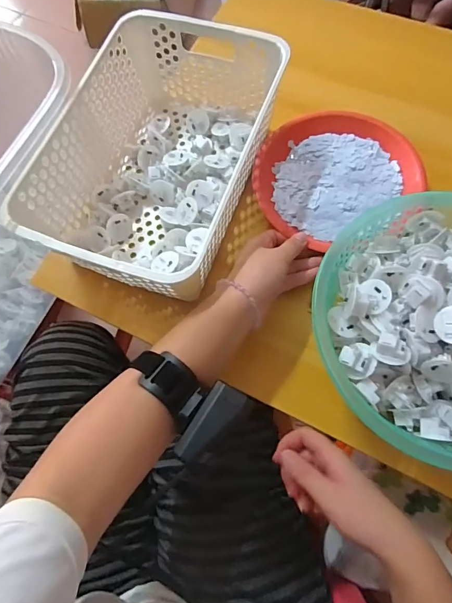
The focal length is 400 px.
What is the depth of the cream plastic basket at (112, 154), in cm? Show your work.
Opposite edges: (200, 19), (95, 272)
Real size: about 31.3 cm
Size in the image = sqrt((200 - 95)^2 + (272 - 19)^2) = 274 px
Depth = focal length * real size / size in the image = 400 * 31.3 / 274 = 45.7 cm
